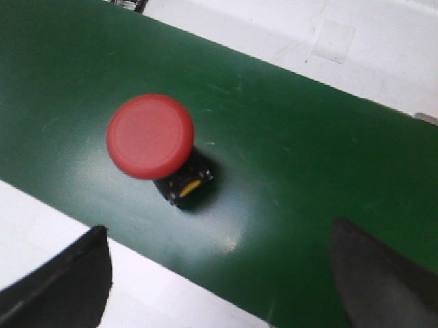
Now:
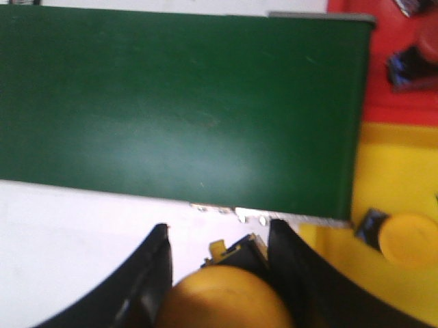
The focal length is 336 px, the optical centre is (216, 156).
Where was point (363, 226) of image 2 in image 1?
out of view
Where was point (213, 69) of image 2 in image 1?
[344, 163]
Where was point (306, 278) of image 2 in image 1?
on the gripper
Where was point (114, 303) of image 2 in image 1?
on the gripper
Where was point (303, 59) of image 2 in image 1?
out of view
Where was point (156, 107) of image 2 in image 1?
[261, 184]
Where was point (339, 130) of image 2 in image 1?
out of view
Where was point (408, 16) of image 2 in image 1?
out of view
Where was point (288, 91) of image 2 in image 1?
[431, 222]
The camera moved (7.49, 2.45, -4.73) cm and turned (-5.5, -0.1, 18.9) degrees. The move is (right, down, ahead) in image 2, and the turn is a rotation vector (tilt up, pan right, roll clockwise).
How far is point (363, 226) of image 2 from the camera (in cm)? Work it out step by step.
Match in image 1: out of view, so can't triangulate
Estimated depth ≈ 26.3 cm
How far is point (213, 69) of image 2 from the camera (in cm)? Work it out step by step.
Match in image 1: (344, 163)
Lens distortion: small
Corrected for the turn = (344, 163) rotated by (5.5, 0.1, -18.9) degrees = (336, 89)
Shift in x = 336 − 213 = 123 px
Pixels from centre = 336 − 216 = 120 px
Depth = (focal length × move right − pixels from centre × move ahead) ÷ shift = (336 × 7.49 − 120 × (-4.73)) ÷ 123 = (2516.64 − (-567.6)) ÷ 123 = 3084.24 ÷ 123 = 25.1 cm
